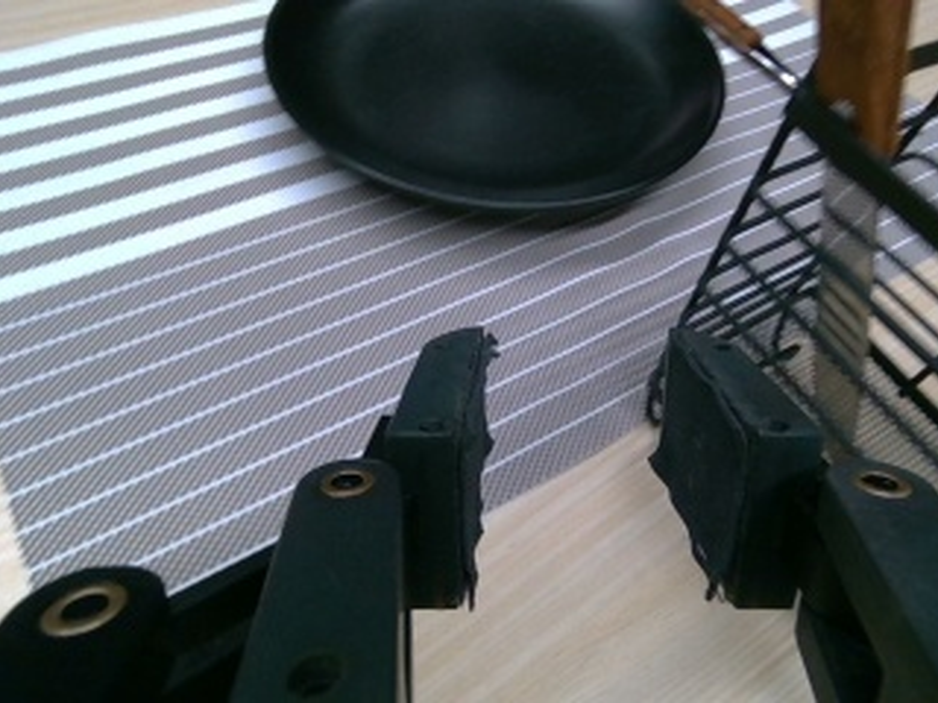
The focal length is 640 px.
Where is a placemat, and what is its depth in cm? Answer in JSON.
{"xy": [206, 291], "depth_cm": 23.6}
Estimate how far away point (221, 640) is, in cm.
6.4
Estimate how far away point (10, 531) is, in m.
0.185
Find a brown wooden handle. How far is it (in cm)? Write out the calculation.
Position in the image: (863, 27)
Opposite edges: (815, 73), (903, 78)
Apparent size = sqrt((903 - 815)**2 + (78 - 73)**2) = 88 px
True size ~ 1.5 cm
Distance = focal length * true size / apparent size = 640 * 1.5 / 88 = 10.9 cm
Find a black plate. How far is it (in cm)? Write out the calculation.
Position in the image: (517, 106)
Opposite edges: (285, 105), (719, 105)
Apparent size = 719 - 285 = 434 px
True size ~ 18.9 cm
Distance = focal length * true size / apparent size = 640 * 18.9 / 434 = 27.9 cm
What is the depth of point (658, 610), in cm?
19.3
